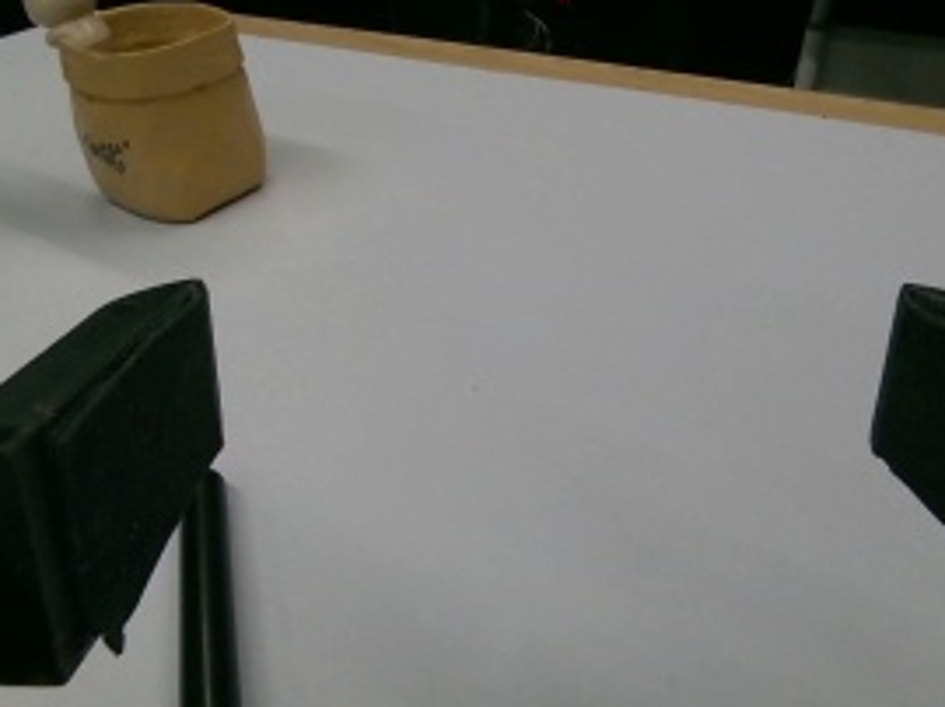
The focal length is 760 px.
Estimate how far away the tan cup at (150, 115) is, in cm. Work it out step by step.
True size ≈ 7.4 cm
Endpoints: (80, 133), (249, 90)
Size in the image = √((249 − 80)² + (133 − 90)²) = 174 px
Depth = focal length × true size / size in the image = 760 × 7.4 / 174 = 32.3 cm
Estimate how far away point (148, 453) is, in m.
0.077
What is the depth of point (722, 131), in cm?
39.0
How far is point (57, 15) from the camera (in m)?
0.306
